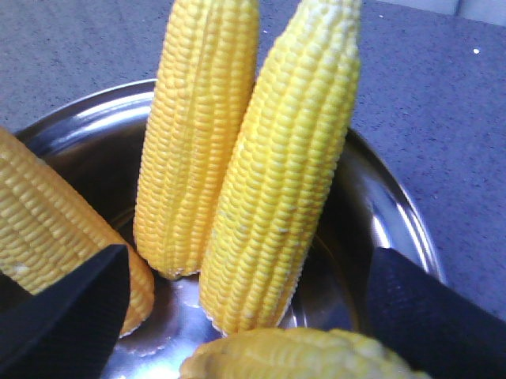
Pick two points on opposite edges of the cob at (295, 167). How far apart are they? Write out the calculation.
Actual size ≈ 4.6 cm
Edge pixels: (234, 148), (331, 179)
Apparent size = √((331 - 234)² + (179 - 148)²) = 102 px
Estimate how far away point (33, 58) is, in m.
0.497
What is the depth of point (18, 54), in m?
0.504
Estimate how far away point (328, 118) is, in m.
0.153
